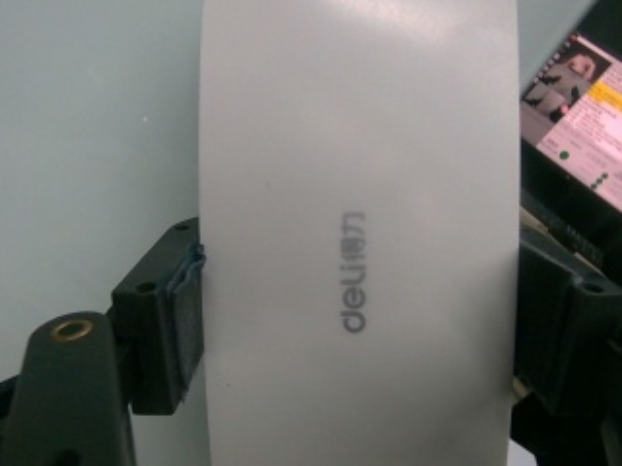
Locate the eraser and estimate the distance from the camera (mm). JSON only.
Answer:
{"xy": [360, 195], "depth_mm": 85}

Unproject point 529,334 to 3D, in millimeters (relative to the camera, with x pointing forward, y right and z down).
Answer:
(83, 43, 20)

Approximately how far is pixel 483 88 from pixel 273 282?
2.25 inches

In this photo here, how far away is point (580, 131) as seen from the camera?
1318 mm

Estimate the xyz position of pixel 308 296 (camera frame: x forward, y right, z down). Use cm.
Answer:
(8.6, -0.1, 1.3)

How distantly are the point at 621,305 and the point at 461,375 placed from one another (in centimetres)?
3.2

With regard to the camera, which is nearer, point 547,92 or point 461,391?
point 461,391

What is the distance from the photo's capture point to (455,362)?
8.6 centimetres

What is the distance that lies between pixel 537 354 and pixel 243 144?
7.1cm

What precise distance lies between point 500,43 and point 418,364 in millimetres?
66

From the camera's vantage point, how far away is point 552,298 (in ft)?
0.249

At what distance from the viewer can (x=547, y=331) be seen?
77 mm

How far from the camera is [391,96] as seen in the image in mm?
84

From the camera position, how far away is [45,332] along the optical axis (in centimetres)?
6.6

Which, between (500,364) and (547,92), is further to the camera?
(547,92)

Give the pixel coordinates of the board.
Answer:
(49, 125)

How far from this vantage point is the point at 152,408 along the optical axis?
7.3cm

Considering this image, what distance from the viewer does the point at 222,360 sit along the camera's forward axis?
8.8 centimetres

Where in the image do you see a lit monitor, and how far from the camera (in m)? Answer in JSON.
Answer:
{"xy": [621, 136], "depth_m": 1.270}
